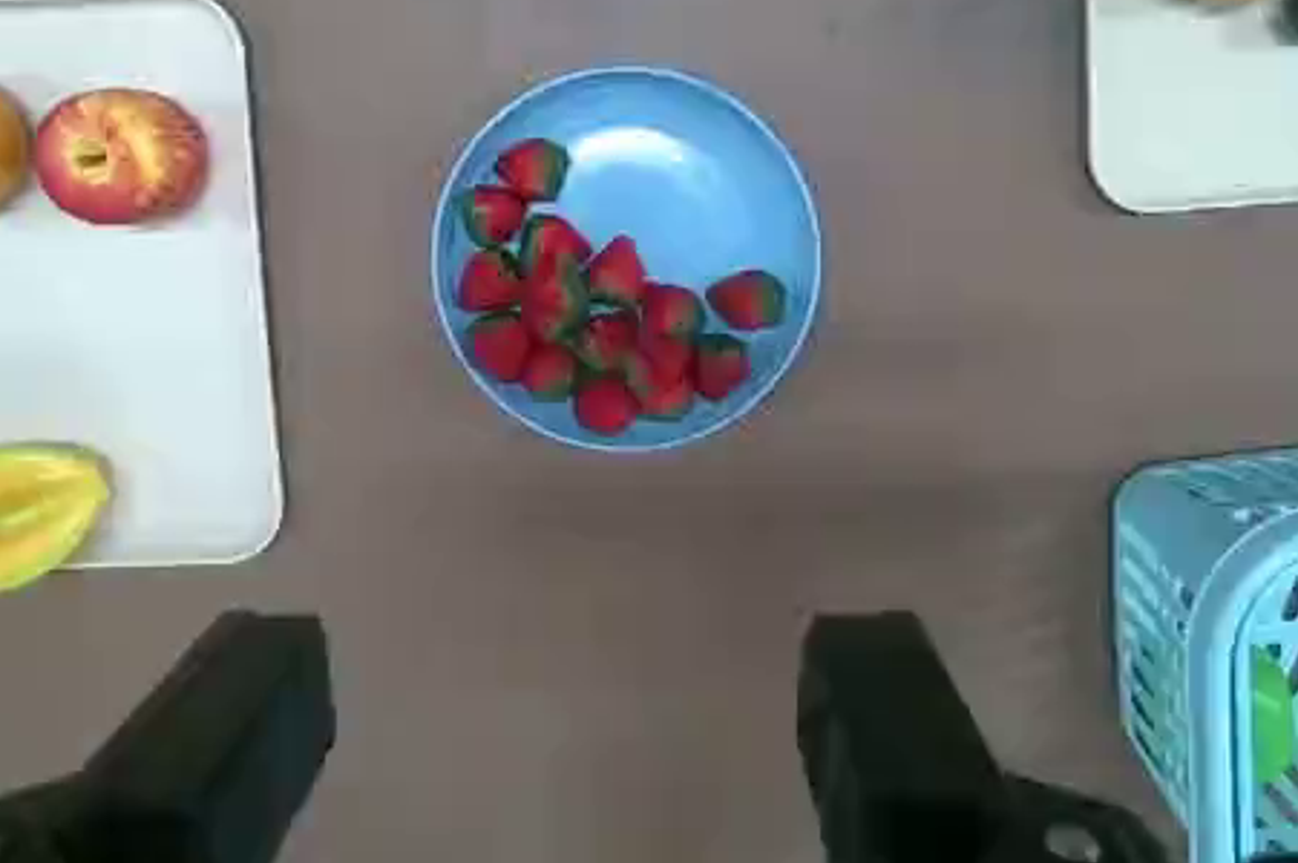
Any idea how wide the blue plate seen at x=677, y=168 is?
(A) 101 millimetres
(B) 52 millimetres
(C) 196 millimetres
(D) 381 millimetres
(C) 196 millimetres
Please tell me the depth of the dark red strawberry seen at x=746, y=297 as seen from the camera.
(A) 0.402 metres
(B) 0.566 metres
(B) 0.566 metres
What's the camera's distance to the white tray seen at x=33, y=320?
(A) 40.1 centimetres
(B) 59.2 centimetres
(B) 59.2 centimetres
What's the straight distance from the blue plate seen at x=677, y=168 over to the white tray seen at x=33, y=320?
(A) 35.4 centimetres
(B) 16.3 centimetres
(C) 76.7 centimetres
(A) 35.4 centimetres
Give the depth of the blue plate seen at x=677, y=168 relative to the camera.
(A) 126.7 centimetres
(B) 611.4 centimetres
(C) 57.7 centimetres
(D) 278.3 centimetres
(C) 57.7 centimetres
